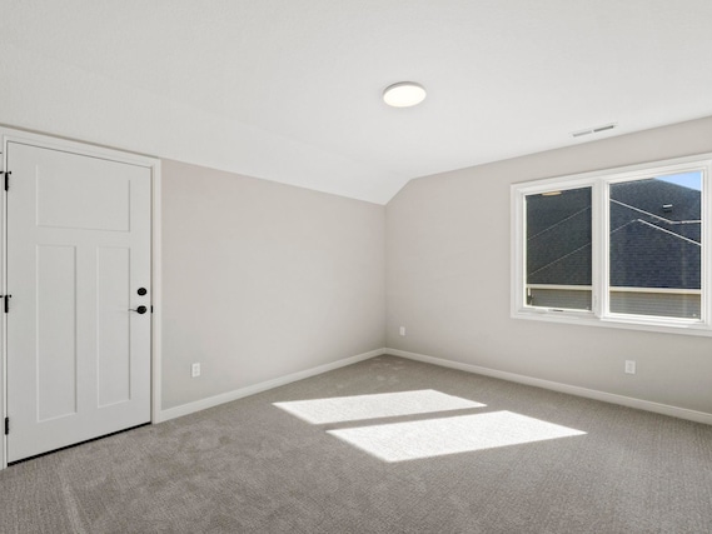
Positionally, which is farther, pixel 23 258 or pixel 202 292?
pixel 202 292

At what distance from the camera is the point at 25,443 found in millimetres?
2472

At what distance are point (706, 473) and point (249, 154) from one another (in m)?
4.21

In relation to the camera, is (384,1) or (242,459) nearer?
(384,1)

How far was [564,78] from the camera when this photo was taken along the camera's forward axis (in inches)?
95.0

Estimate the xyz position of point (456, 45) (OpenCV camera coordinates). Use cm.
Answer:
(57, -126, 207)

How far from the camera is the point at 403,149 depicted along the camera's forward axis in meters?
3.89

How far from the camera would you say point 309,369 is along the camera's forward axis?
4.35 meters

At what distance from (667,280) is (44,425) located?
5.14 meters

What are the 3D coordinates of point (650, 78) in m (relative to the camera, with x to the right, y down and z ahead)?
(1.95, -1.25, 2.40)

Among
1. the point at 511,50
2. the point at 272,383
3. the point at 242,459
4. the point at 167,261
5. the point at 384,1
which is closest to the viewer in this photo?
the point at 384,1

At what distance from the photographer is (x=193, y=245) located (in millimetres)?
3324

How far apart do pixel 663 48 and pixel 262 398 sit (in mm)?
4034

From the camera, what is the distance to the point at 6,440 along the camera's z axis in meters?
2.40

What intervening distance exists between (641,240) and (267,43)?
361cm

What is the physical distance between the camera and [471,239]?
4.46 m

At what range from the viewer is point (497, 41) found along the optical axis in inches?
80.0

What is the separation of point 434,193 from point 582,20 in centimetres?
295

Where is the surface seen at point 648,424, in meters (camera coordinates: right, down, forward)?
(2.43, 1.31, 3.00)

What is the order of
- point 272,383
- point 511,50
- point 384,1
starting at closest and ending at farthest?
point 384,1
point 511,50
point 272,383

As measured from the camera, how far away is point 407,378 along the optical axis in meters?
4.26

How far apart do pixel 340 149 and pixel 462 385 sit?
2893 mm

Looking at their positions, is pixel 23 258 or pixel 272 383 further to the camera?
pixel 272 383
